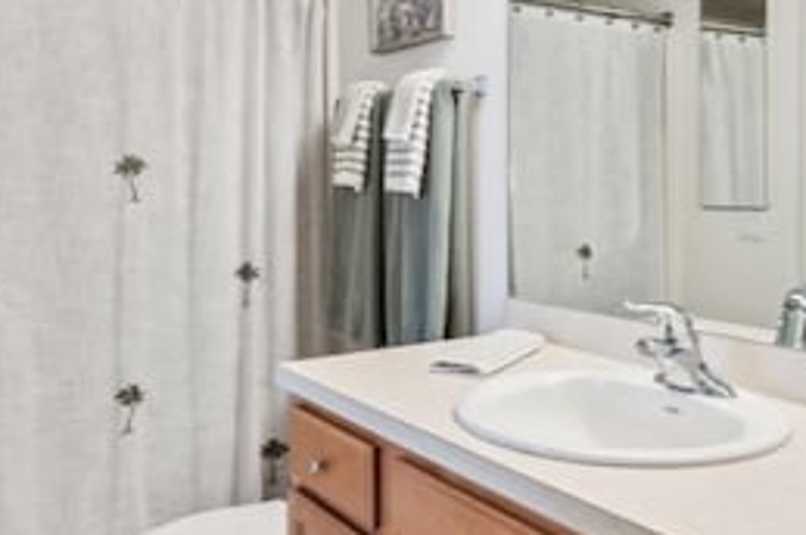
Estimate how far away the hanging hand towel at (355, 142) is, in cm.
226.8
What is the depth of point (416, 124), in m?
2.07
